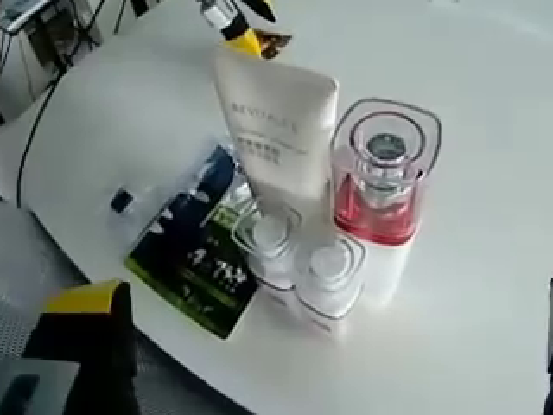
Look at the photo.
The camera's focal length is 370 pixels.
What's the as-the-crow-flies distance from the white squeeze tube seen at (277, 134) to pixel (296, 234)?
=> Just about 4.4 centimetres.
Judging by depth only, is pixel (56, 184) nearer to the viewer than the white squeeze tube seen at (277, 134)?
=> no
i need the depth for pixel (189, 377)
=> That's 24.7 centimetres.
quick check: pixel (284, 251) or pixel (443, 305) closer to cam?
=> Pixel (284, 251) is closest.
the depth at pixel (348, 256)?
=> It's roughly 15.0 centimetres from the lens.
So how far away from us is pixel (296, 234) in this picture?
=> It's about 15.9 centimetres away.
